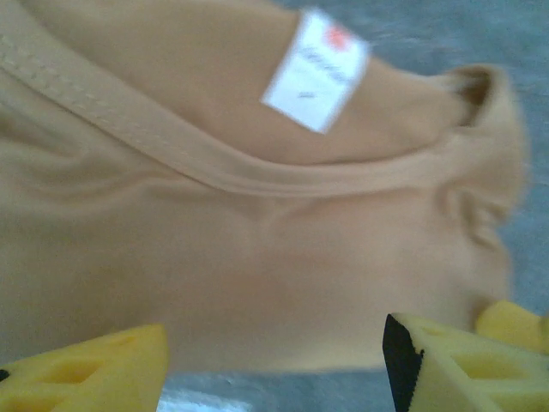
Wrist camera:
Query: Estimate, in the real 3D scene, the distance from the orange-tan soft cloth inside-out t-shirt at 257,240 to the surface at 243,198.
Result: 16 millimetres.
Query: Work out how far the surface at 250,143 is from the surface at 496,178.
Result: 138 millimetres.
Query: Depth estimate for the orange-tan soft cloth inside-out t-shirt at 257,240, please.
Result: 118 millimetres.
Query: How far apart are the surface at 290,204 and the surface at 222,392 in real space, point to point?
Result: 101 millimetres.
